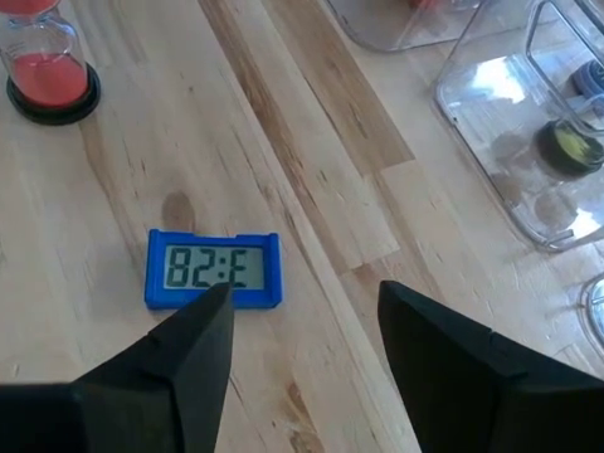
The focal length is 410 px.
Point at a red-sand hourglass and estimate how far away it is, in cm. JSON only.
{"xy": [53, 83], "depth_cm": 20.3}
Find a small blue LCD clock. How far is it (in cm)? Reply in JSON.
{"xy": [193, 262], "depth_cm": 19.1}
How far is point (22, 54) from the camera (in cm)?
18.8
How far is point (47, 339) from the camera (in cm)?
17.6
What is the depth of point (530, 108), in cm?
30.4
